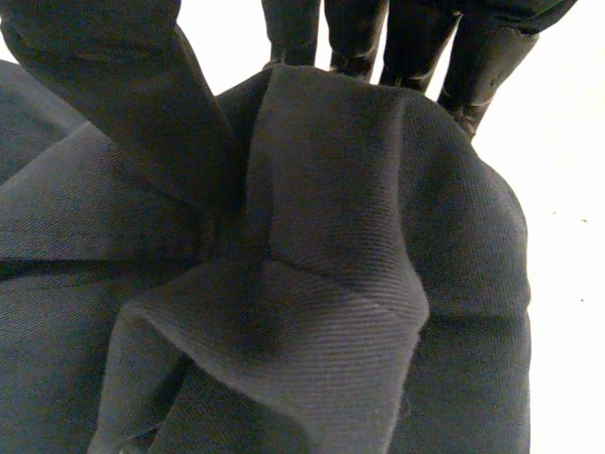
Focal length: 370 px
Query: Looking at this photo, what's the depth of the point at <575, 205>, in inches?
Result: 21.7 inches.
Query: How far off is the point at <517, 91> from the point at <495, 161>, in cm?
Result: 11.4 centimetres.
